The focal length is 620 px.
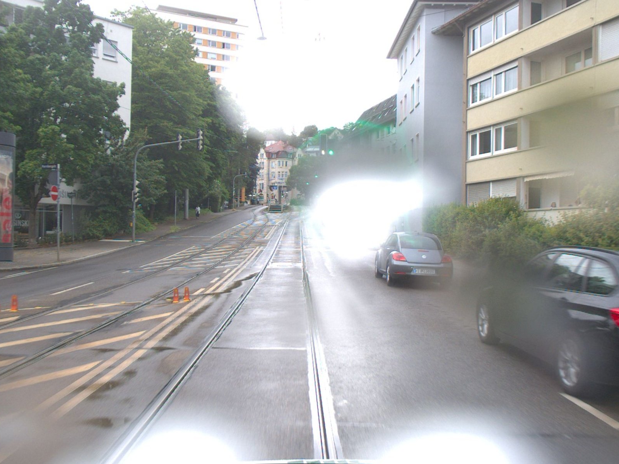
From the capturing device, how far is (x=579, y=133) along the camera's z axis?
1142 inches

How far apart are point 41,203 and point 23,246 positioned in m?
5.43

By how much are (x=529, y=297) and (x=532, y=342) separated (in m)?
0.55

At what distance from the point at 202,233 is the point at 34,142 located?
47.7 feet

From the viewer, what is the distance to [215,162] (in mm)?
68966

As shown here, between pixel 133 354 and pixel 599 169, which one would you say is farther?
pixel 599 169

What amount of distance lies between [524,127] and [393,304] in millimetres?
20009

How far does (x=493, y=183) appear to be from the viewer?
32260mm

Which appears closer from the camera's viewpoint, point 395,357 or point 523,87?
point 395,357

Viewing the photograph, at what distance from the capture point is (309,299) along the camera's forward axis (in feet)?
44.9

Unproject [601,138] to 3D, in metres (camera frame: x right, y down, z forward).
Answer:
(11.83, -3.62, 25.36)

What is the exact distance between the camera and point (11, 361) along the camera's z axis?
23.7 feet

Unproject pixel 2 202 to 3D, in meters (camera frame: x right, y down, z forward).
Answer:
(-11.88, -1.08, 24.06)

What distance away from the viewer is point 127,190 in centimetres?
4136

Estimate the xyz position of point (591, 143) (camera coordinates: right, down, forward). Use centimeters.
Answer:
(1163, -349, 2587)

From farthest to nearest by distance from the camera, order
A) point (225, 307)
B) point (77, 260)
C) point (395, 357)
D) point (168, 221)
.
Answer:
point (168, 221)
point (77, 260)
point (225, 307)
point (395, 357)

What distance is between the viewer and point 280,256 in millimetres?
27470

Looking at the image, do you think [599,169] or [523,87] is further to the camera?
[523,87]

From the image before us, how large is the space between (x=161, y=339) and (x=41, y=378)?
231cm

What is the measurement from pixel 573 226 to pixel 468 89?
2028 cm

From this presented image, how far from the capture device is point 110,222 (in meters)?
40.1

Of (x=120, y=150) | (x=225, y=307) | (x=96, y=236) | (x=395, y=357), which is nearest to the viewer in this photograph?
(x=395, y=357)

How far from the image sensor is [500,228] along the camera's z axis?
21014mm
